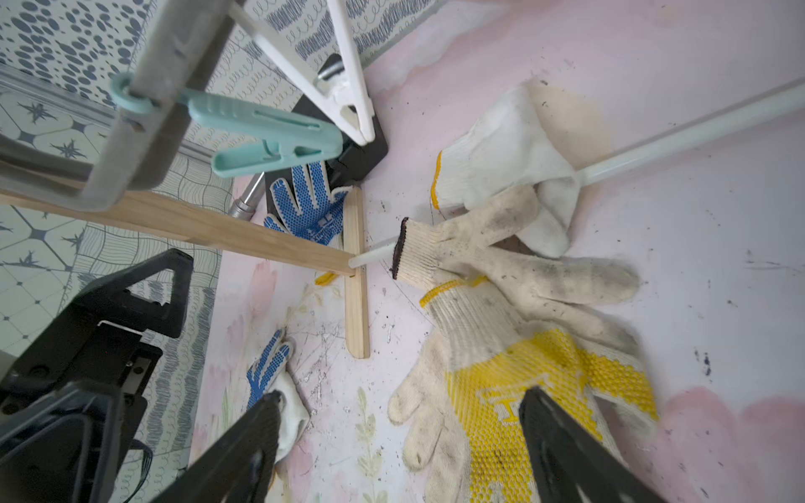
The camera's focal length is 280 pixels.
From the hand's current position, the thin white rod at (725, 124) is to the right.
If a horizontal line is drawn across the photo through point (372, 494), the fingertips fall above it.
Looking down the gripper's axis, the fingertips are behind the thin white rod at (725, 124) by 14.1 centimetres.
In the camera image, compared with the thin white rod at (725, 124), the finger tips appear lower.
